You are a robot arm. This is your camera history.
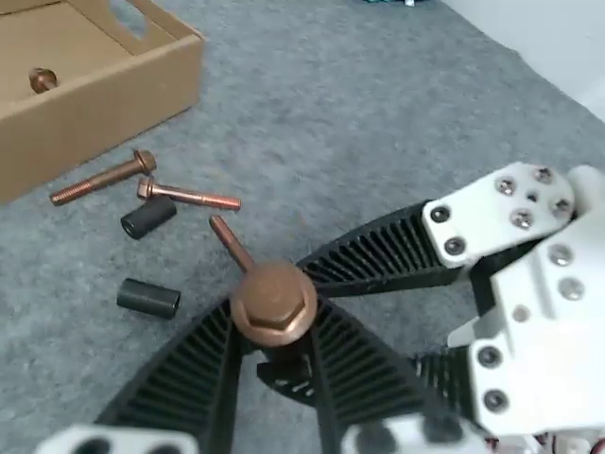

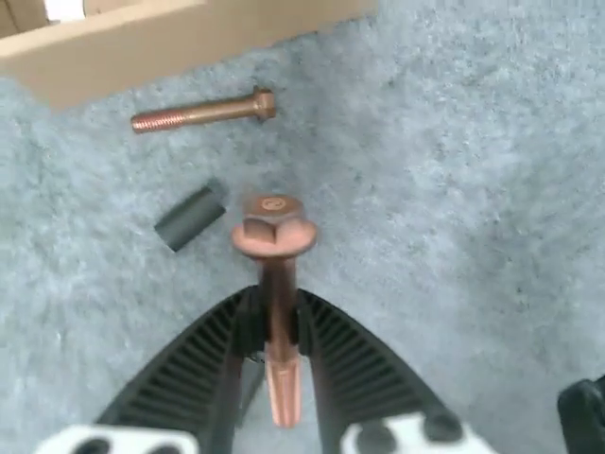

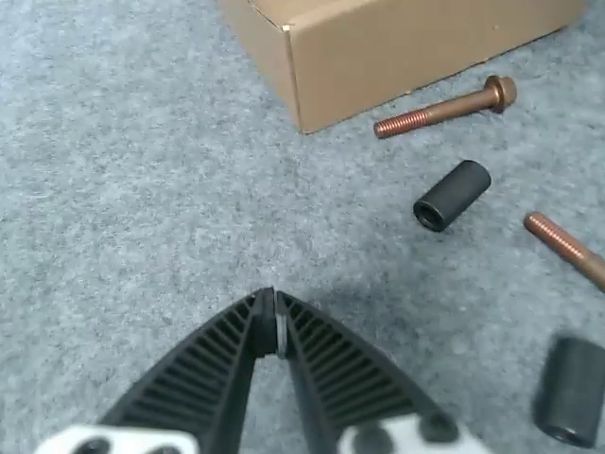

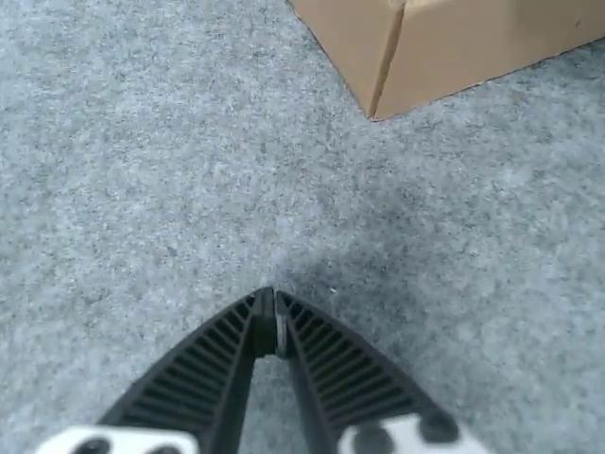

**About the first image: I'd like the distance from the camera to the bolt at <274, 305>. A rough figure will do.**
112 millimetres.

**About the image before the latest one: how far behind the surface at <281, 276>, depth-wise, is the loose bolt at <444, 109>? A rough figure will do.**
30 millimetres.

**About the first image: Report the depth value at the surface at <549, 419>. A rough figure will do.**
103 millimetres.

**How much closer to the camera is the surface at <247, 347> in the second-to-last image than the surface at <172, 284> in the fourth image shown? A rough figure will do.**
66 millimetres.

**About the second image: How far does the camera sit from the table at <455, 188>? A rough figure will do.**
268 millimetres.

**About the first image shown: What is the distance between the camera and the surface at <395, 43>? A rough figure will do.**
548 millimetres.

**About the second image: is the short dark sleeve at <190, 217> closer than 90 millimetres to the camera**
No.

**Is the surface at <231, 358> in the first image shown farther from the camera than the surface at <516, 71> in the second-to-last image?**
No.

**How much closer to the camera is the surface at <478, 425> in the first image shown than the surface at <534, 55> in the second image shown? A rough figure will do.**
174 millimetres.

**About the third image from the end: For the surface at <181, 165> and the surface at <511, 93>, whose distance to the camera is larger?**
The surface at <511, 93>.

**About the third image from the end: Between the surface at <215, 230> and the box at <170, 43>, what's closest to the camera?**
The box at <170, 43>.

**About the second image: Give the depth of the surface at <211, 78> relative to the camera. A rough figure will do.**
235 millimetres.

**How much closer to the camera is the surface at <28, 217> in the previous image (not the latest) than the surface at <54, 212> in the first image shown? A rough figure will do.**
67 millimetres.

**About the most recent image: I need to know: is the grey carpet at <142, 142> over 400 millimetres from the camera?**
No.

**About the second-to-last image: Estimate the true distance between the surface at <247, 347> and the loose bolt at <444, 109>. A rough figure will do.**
174 millimetres.

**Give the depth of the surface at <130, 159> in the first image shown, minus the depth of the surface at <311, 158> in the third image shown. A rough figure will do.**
104 millimetres.

